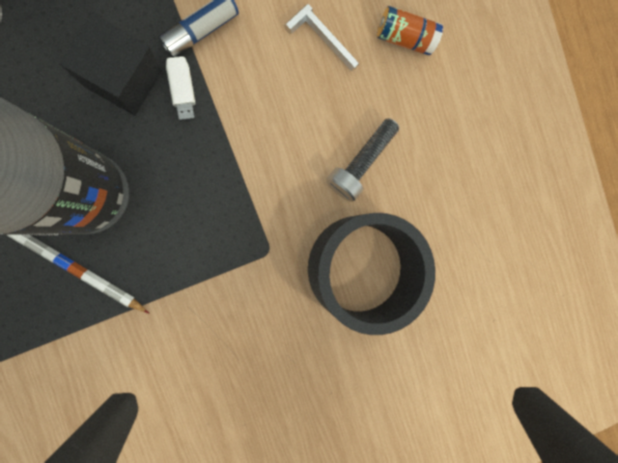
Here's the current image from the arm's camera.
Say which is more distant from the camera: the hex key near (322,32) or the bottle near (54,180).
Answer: hex key
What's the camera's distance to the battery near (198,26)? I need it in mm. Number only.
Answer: 293
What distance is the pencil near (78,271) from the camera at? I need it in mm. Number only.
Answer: 287
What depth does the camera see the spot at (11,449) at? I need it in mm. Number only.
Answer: 287
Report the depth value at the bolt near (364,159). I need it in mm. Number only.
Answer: 314
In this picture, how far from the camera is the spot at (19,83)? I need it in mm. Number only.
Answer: 288
